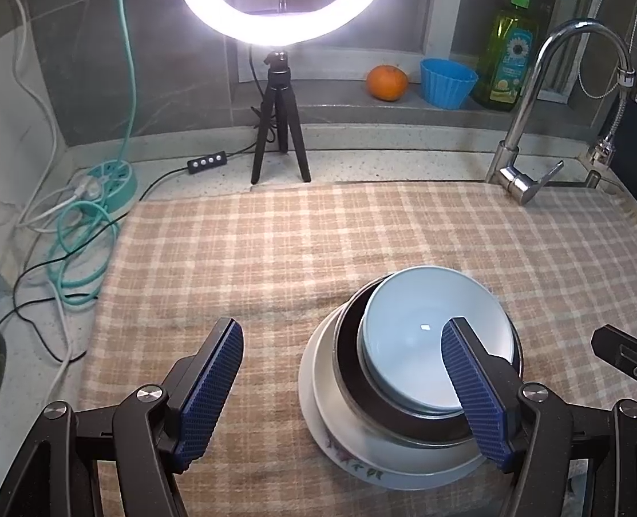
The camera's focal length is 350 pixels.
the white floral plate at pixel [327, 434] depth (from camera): 263 millimeters.
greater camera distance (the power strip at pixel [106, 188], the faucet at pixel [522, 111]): The power strip.
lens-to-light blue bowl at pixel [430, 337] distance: 236 millimeters.
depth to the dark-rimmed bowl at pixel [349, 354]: 231 millimeters.
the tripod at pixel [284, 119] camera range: 519 millimeters.
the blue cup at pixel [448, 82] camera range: 522 millimeters.
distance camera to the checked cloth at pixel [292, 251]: 421 millimeters.
